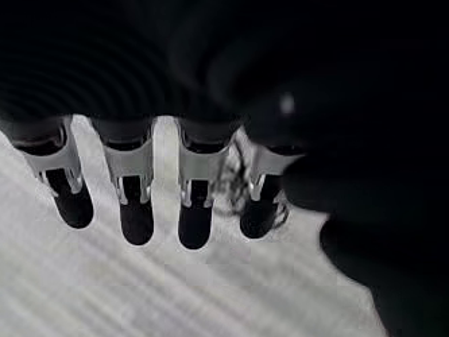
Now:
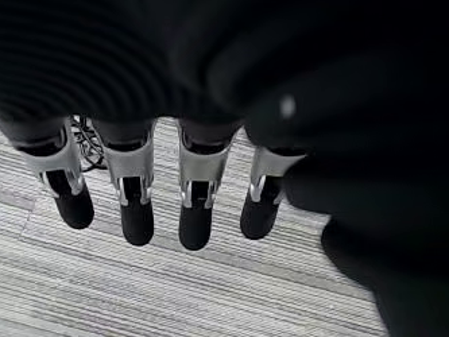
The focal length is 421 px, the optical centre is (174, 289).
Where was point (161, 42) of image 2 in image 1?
on the gripper
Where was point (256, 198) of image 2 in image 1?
on the gripper
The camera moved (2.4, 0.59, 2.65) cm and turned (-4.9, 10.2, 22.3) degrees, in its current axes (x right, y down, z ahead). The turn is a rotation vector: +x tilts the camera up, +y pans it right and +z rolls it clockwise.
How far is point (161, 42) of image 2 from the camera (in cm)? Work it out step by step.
Match in image 1: it moves with the camera, so can't triangulate
Depth ≈ 6.1 cm
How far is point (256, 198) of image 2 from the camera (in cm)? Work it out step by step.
Match in image 1: it moves with the camera, so can't triangulate
Depth ≈ 15.0 cm
